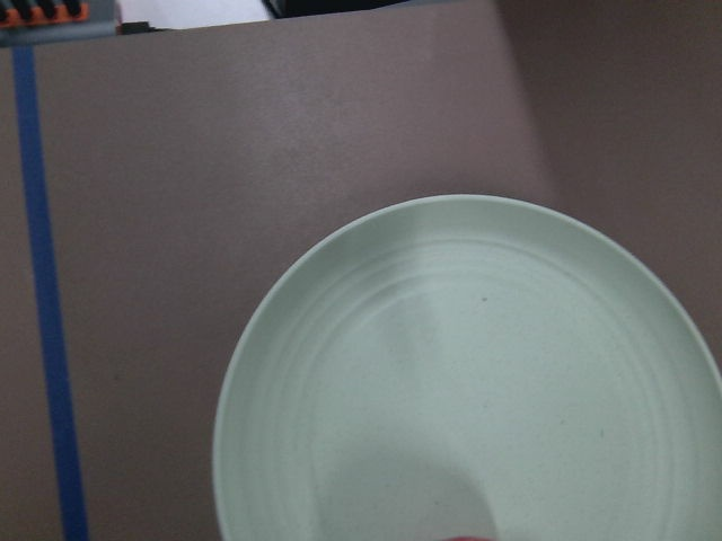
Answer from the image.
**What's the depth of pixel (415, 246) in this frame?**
24.7 cm.

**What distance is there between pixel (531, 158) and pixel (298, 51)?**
13.7 cm.

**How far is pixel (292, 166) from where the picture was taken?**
26.3 cm.

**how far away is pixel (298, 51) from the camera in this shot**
27.6 cm.

